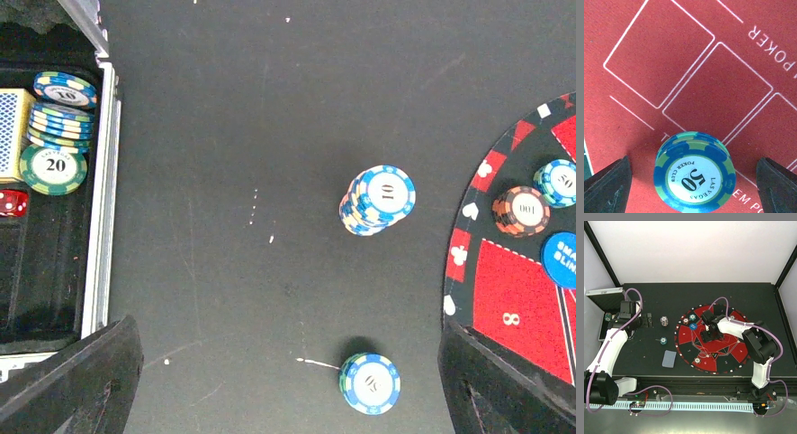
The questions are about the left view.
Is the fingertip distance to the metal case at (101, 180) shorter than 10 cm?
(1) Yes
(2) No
2
